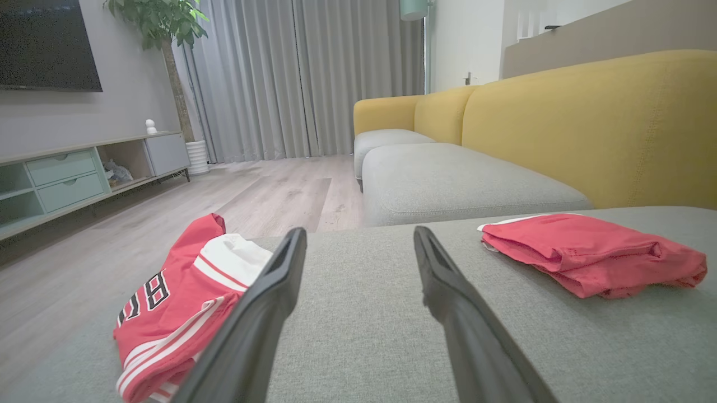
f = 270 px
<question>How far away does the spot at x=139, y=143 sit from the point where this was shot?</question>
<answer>2.15 metres</answer>
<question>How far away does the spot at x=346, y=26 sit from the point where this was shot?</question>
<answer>3.22 metres</answer>
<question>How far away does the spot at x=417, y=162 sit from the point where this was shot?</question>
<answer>1.04 metres</answer>
